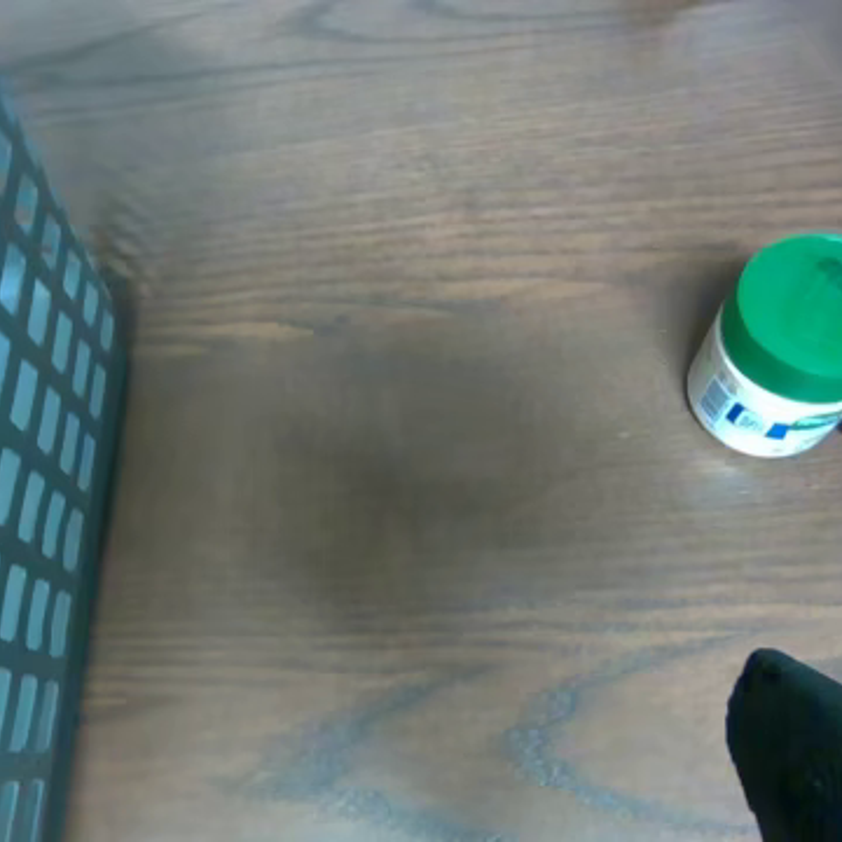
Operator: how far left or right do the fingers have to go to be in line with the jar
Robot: 172 mm right
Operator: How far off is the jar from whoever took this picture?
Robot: 286 mm
